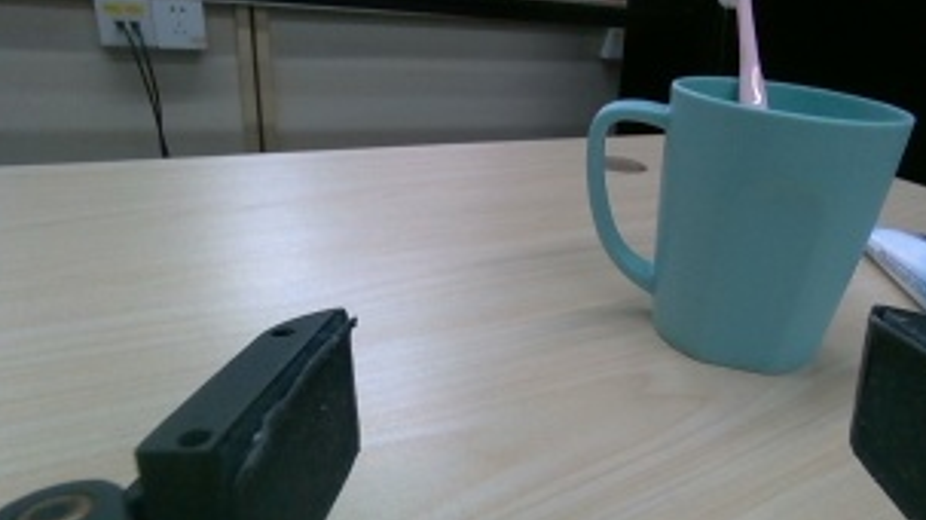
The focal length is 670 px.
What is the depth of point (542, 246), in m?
0.363
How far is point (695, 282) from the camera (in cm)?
25.3
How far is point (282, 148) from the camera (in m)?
1.436
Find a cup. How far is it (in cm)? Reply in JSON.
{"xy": [777, 172], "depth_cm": 21.9}
